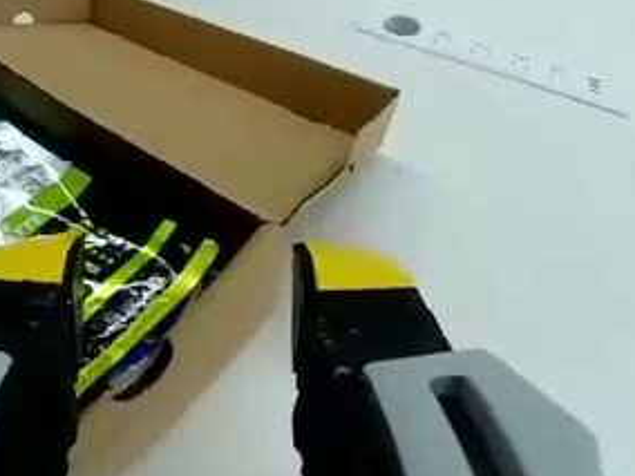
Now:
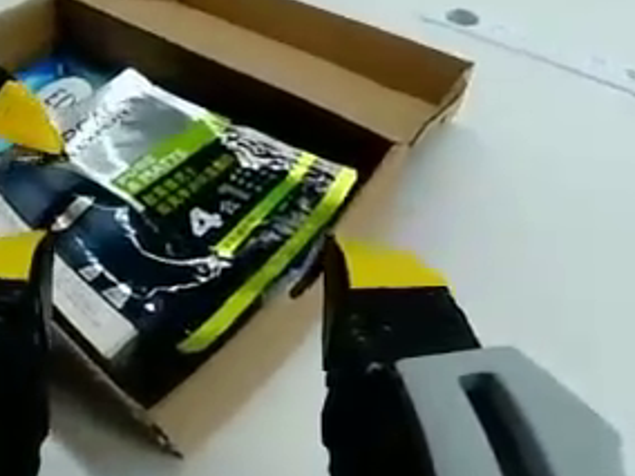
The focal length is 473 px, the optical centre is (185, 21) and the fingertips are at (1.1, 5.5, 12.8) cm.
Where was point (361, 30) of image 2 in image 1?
[279, 55]
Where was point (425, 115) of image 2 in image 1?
[343, 152]
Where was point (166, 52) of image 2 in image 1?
[43, 100]
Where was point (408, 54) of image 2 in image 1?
[330, 82]
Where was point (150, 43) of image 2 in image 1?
[29, 89]
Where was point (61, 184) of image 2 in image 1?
out of view
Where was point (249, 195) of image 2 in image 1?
[100, 268]
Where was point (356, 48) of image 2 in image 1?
[275, 74]
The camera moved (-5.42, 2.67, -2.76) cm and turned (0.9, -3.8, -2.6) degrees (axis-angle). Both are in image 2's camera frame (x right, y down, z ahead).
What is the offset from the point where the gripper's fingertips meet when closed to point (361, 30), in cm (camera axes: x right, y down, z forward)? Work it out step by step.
Same point in image 1: (279, 55)
Lens distortion: too large to triangulate
Depth ≈ 35.8 cm
Right of the camera ≈ 13.9 cm
Down from the camera ≈ 0.7 cm
From the fingertips = (right, down, depth) - fingertips = (13.9, 0.7, 35.8) - (1.1, 5.5, 12.8) = (12.8, -4.8, 23.0) cm
Between the fingers? no
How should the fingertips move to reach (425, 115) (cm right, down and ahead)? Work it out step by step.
Same point in image 1: (343, 152)
Lens distortion: large, but it mostly cancels out here
Corrected for the turn = (343, 152) rotated by (-0.9, 3.8, 2.6) degrees = (373, 171)
Shift in y = 171 - 115 = 56 px
Pixels from centre = 171 - 21 = 150 px
Depth = (focal length * move down - pixels from centre * move ahead) / shift = (473 * 2.67 - 150 * (-2.76)) / 56 = (1262.91 - (-414)) / 56 = 1676.91 / 56 = 29.9 cm
Right of the camera ≈ 17.0 cm
Down from the camera ≈ 6.6 cm
From the fingertips = (right, down, depth) - fingertips = (17.0, 6.6, 29.9) - (1.1, 5.5, 12.8) = (15.9, 1.1, 17.1) cm
Between the fingers? no
